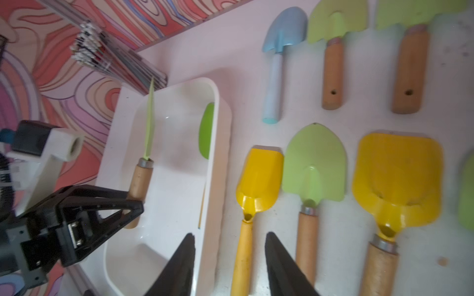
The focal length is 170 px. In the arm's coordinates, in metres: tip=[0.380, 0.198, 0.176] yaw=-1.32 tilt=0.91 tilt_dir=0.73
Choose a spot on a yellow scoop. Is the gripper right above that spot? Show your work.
Yellow scoop: pixel (259, 179)
Where the gripper would land: (292, 221)
Gap right in the picture: about -0.036 m
Gap up in the picture: about 0.053 m
Picture right, in the arm's axes = (cos(yaw), sin(yaw)) = (cos(-1.32), sin(-1.32)) = (0.248, -0.969)
Picture up, in the arm's axes = (-sin(yaw), cos(yaw)) = (0.969, 0.248)
Move = gap right * picture right + gap up * picture up = -0.036 * (0.248, -0.969) + 0.053 * (0.969, 0.248) = (0.042, 0.048) m
Goal = tip + move = (0.380, 0.198) + (0.042, 0.048) = (0.422, 0.246) m
Length of the move = sqrt(0.042^2 + 0.048^2) = 0.064 m
Lined up (within 0.02 m)? 0.064 >= 0.02, so no
